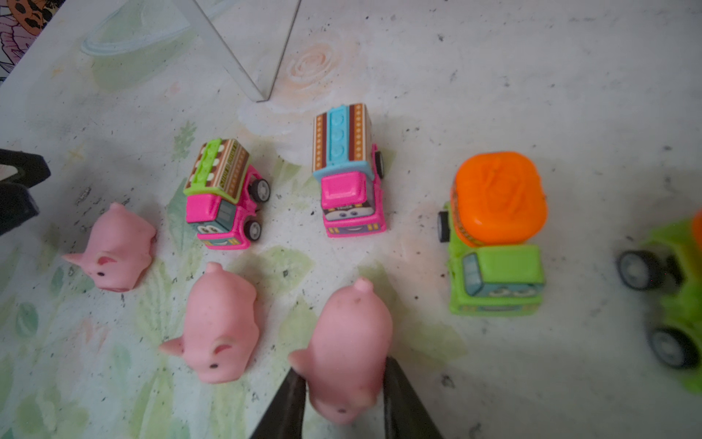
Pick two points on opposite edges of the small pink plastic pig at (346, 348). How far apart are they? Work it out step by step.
Real span ≈ 2.8 cm
Edges: (315, 327), (383, 374)
Span in pixels = √((383 − 315)² + (374 − 327)²) = 83 px
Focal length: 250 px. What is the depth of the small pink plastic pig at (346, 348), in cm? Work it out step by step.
Depth = focal length × real span ÷ span in pixels = 250 × 2.8 ÷ 83 = 8.4 cm
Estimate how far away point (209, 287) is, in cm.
11.1
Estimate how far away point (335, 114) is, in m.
0.109
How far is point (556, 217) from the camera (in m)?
0.101
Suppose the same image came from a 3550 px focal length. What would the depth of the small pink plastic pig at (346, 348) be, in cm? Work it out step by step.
Depth = focal length × real span ÷ span in pixels = 3550 × 2.8 ÷ 83 = 119.8 cm
